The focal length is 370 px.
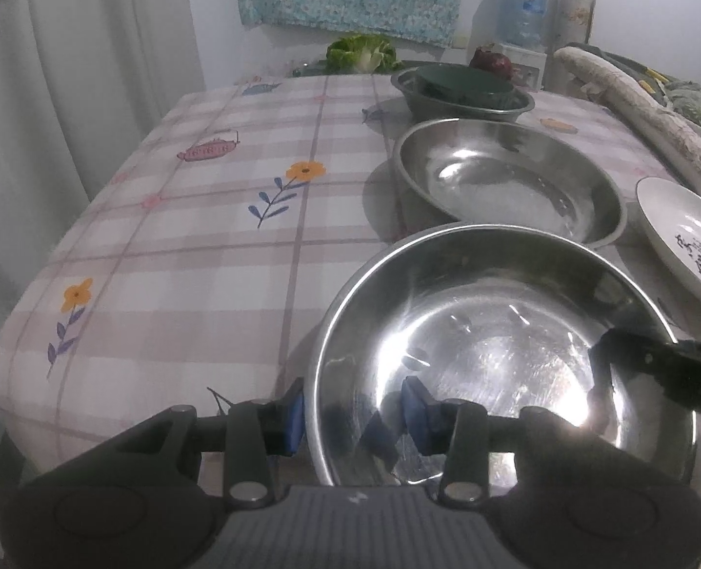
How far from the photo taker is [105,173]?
120.3 cm

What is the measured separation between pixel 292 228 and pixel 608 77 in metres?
0.759

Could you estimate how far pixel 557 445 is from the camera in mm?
68

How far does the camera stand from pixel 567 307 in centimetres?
18.8

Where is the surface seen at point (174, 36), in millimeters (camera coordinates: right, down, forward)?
(-820, -1163, 1259)

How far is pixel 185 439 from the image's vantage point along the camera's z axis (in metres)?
0.077

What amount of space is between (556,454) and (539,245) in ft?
0.495

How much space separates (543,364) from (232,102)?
0.529m

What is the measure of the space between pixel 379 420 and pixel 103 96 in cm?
163.2

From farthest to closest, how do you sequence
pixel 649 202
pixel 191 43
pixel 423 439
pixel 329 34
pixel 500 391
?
pixel 329 34 > pixel 191 43 > pixel 649 202 > pixel 500 391 > pixel 423 439

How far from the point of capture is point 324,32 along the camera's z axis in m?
1.755

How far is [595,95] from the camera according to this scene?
588 millimetres

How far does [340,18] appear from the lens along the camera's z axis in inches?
65.51

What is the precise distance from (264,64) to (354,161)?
2067 mm

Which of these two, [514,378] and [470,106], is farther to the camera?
[470,106]

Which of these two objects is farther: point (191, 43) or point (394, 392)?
point (191, 43)

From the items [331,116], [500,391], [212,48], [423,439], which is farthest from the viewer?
[212,48]

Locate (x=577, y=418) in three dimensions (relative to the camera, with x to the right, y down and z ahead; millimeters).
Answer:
(116, 68, 151)

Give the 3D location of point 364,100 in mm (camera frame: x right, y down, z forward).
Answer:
(18, -250, 450)

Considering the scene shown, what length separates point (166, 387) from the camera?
17.5 cm

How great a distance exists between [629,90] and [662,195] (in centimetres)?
42.0

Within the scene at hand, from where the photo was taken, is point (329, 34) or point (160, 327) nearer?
point (160, 327)

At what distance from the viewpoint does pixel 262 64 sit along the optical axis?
1894 mm
